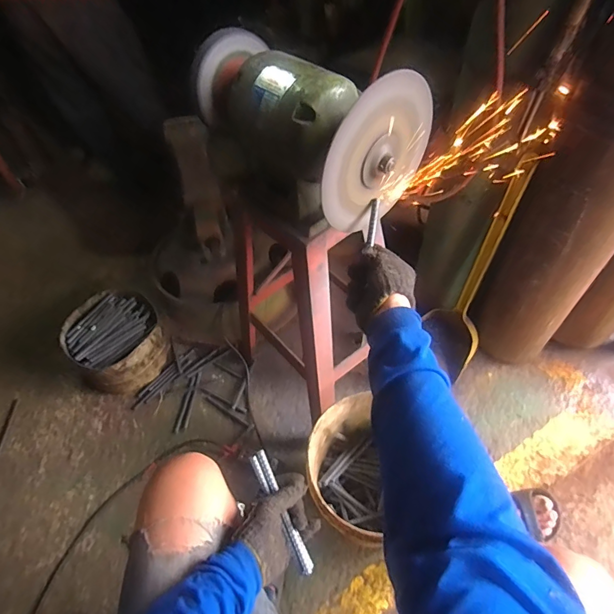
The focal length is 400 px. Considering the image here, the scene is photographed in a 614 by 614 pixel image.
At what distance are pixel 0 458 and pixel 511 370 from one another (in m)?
1.567

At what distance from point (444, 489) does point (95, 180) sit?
8.016 ft

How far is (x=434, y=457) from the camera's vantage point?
347mm

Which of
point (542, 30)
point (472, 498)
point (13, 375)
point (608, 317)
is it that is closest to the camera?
point (472, 498)

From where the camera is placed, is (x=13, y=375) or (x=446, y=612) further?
(x=13, y=375)

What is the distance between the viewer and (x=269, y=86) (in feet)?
1.899

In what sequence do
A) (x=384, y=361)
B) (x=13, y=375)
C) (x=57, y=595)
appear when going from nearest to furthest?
(x=384, y=361) < (x=57, y=595) < (x=13, y=375)

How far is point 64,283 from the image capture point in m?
1.709

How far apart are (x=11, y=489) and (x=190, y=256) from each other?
0.835 metres

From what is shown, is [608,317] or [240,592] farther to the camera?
[608,317]

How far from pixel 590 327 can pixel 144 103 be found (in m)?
2.175

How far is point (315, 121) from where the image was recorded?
0.576 meters

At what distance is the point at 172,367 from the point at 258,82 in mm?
956

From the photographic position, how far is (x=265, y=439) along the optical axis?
1.179m

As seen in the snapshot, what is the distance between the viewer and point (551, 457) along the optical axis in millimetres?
1083

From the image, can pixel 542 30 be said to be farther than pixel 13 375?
No

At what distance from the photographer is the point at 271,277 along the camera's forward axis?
110.4 centimetres

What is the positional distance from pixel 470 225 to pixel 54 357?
137.0 centimetres

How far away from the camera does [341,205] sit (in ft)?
1.857

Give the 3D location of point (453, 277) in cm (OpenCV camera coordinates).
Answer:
(42.7, -8.7, 116.4)

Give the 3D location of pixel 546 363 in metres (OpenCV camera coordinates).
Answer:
(0.754, 0.177, 1.256)

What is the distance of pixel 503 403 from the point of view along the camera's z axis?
3.942 feet

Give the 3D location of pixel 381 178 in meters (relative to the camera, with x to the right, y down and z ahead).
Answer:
(0.107, -0.186, 0.577)
